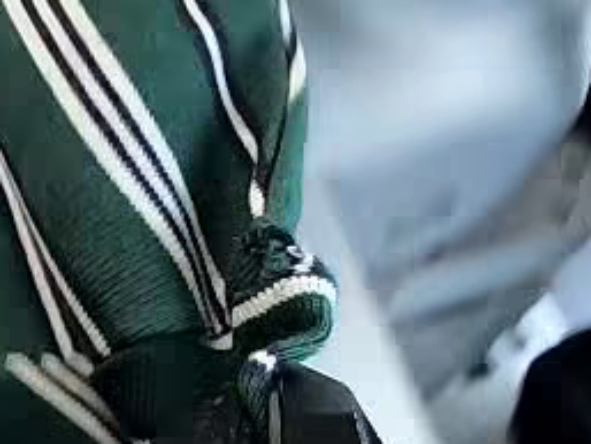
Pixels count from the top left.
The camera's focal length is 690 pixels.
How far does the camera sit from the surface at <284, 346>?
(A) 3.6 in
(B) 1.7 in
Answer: (A)
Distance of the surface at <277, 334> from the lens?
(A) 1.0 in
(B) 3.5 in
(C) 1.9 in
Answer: (B)
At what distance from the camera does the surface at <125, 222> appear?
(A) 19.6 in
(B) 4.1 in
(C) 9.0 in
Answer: (B)
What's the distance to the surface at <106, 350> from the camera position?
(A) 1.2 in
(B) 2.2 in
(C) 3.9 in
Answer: (C)
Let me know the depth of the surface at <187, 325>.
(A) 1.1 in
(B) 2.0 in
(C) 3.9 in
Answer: (C)
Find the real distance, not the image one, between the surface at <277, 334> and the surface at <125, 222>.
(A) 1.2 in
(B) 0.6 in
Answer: (A)
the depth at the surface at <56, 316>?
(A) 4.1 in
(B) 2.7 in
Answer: (A)
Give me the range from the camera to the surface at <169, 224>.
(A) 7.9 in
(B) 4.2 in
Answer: (B)
